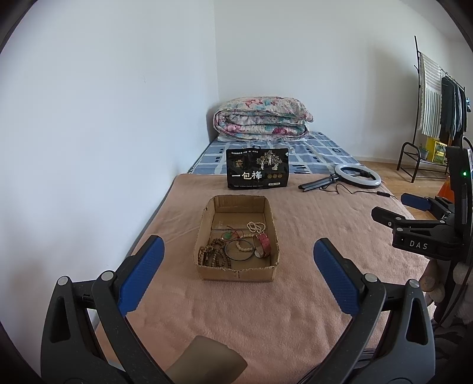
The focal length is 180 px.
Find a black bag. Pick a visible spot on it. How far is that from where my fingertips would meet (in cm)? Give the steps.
Where the fingertips would meet: pixel (237, 234), depth ≈ 13.1 cm
Black bag: pixel (257, 172), depth ≈ 66.6 cm
Forward = object depth − fingertip depth = 66.6 − 13.1 = 53.5 cm
Right of the fingertips ≈ 7.2 cm
Down from the fingertips ≈ -8.7 cm
Straight-line distance = √(forward² + right² + down²) = √(53.5² + 7.2² + (-8.7)²) = 54.7 cm
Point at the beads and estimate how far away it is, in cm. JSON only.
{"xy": [213, 255], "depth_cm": 40.8}
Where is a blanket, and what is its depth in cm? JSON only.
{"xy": [266, 309], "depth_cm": 29.0}
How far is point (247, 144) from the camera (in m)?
1.255
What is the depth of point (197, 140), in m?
1.060
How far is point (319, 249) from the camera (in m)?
0.107
